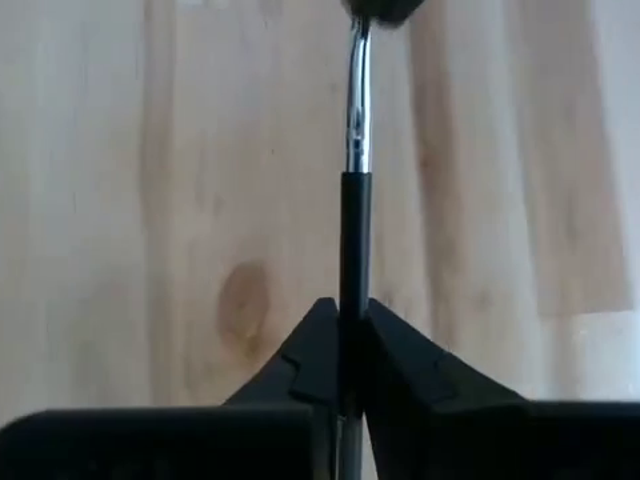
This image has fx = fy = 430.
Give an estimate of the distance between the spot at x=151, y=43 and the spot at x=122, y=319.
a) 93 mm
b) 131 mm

a

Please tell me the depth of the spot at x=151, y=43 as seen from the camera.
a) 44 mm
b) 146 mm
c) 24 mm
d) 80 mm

b

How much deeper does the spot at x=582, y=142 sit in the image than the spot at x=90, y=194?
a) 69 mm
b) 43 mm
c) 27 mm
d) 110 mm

b

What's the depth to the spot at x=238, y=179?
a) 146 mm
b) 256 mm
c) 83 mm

a

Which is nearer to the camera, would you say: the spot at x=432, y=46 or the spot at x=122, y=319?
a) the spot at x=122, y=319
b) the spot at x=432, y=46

a

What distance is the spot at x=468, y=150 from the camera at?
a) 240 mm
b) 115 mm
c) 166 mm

c

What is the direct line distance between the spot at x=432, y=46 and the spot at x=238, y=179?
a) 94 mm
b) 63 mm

a

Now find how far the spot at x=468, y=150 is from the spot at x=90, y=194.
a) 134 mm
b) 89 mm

a

